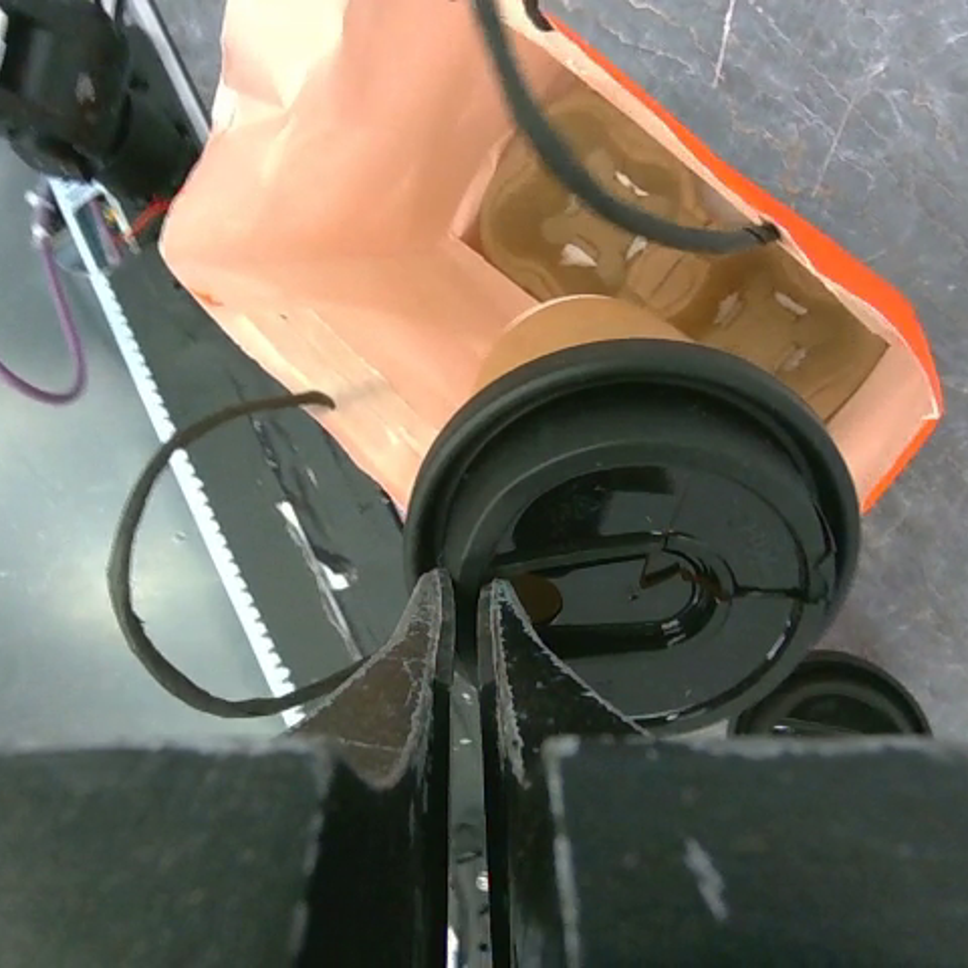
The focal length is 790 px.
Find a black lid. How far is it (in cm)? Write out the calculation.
Pixel: (656, 493)
Endpoints: (469, 403), (825, 624)
Size in pixels = sqrt((825 - 469)**2 + (624 - 403)**2) = 419 px
Actual size ~ 7.9 cm
Depth = focal length * actual size / size in pixels = 790 * 7.9 / 419 = 14.9 cm
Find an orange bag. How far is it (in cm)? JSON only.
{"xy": [325, 220], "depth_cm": 31.7}
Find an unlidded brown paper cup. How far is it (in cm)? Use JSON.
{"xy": [571, 321], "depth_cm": 17.9}
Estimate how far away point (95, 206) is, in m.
0.565
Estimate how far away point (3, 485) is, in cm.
57.3
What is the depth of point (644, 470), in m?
0.139
